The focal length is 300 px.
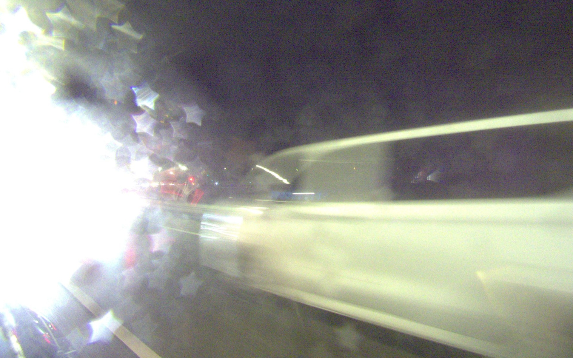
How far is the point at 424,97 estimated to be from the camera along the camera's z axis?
230cm

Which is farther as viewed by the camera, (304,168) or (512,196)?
(304,168)

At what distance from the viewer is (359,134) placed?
2955 millimetres

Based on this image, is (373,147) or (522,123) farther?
(373,147)

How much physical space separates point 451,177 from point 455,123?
1.61ft

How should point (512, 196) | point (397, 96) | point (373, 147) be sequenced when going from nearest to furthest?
point (512, 196)
point (397, 96)
point (373, 147)

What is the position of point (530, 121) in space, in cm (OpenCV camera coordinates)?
(169, -37, 203)

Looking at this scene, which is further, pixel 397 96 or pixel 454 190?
pixel 397 96

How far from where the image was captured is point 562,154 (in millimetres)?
1854

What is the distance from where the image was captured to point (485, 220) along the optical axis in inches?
79.6

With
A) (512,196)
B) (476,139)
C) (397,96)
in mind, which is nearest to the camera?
(512,196)

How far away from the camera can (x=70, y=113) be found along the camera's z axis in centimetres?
267

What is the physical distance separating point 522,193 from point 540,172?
0.52ft

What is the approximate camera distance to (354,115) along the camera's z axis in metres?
2.71

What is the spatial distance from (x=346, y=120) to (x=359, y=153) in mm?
523

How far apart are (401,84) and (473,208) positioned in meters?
1.05

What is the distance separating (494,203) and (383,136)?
1012mm

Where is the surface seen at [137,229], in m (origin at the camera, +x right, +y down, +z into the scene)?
(-4.89, 1.70, 10.06)

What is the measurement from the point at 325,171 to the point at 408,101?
0.99 meters

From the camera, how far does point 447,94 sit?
7.35 ft

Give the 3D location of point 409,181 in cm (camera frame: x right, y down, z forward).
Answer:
(104, 3, 243)

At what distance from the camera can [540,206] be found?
1871mm

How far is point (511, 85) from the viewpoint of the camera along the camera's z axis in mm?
1934
